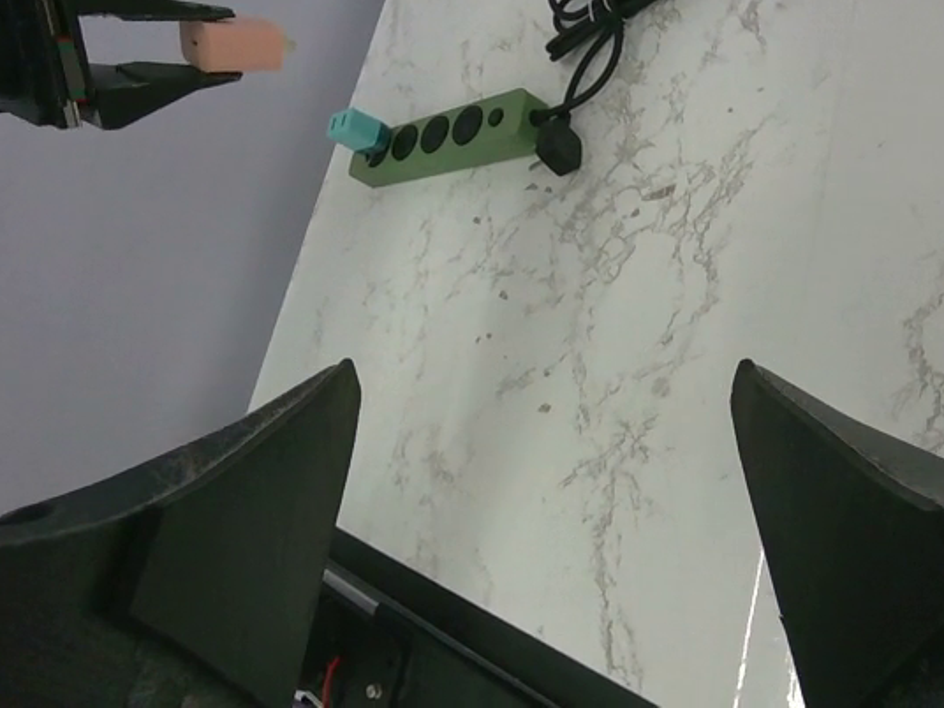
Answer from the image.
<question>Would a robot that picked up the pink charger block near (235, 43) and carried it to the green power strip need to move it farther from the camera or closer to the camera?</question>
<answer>farther</answer>
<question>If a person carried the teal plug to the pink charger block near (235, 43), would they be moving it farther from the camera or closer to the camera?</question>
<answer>closer</answer>
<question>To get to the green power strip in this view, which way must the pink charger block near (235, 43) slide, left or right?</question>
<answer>right</answer>
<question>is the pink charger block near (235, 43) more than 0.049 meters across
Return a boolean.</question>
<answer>False</answer>
